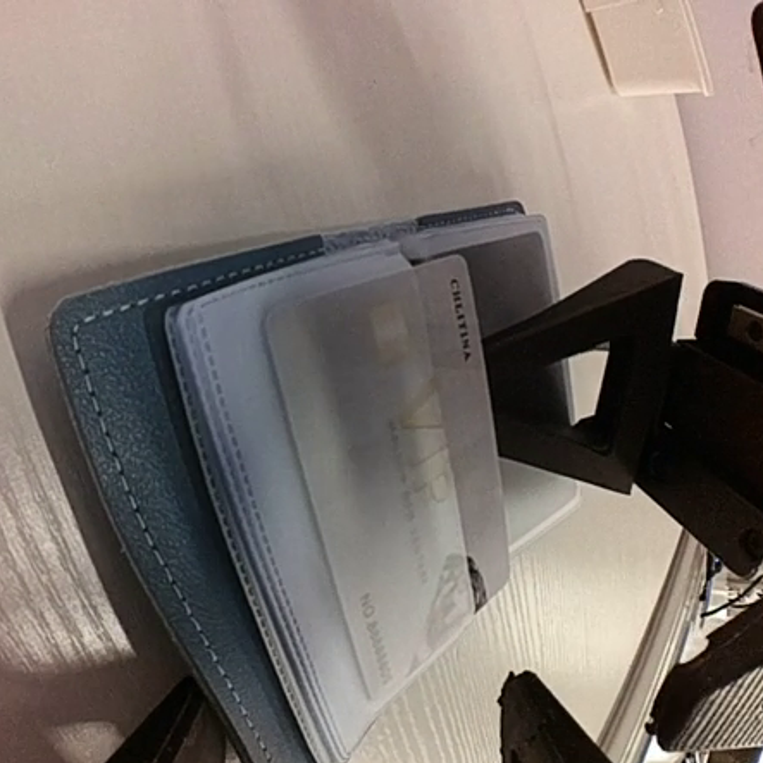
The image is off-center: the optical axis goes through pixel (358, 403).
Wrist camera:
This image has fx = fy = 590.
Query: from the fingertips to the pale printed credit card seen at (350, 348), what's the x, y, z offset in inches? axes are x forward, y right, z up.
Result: (0.4, -0.1, 2.5)
